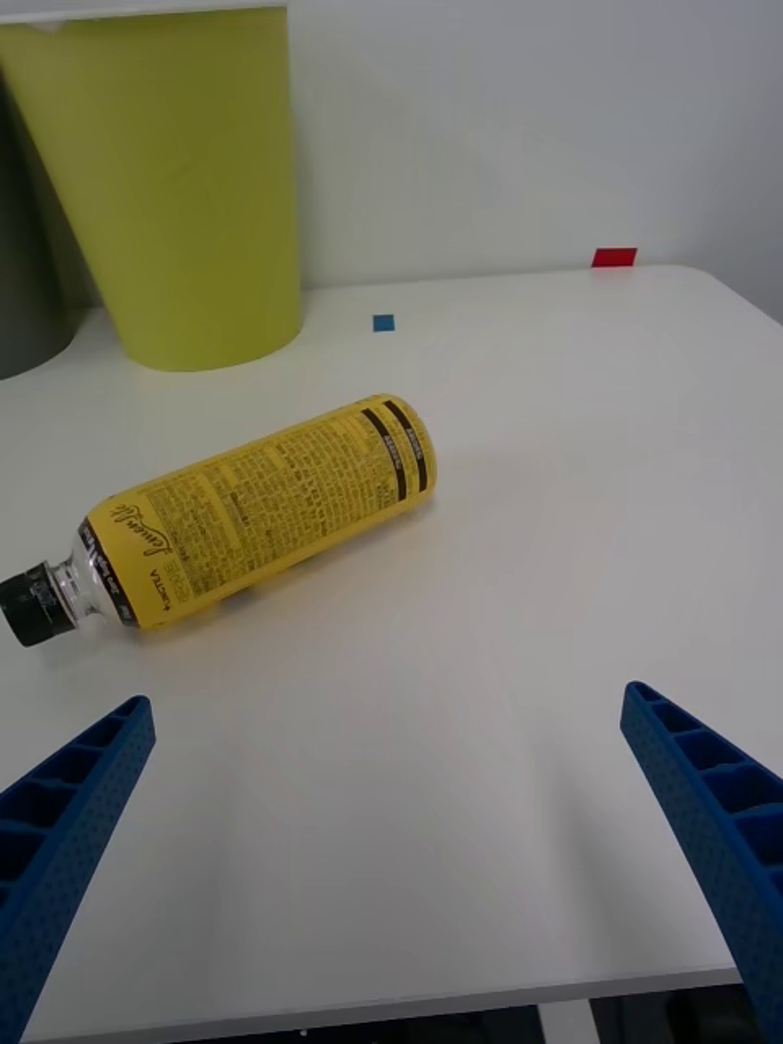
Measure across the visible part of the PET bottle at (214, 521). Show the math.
Actual size: about 6.3 cm
Endpoints: (191, 465), (243, 591)
Size in pixels = sqrt((243 - 191)^2 + (591 - 465)^2) = 136 px
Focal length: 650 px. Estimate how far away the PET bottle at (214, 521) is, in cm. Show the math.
Distance from the camera = focal length * actual size / size in pixels = 650 * 6.3 / 136 = 30.1 cm
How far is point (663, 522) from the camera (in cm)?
34.5
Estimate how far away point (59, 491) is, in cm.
39.2
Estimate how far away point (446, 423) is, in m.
0.435
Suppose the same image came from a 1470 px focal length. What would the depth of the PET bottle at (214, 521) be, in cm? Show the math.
Distance from the camera = focal length * actual size / size in pixels = 1470 * 6.3 / 136 = 68.1 cm
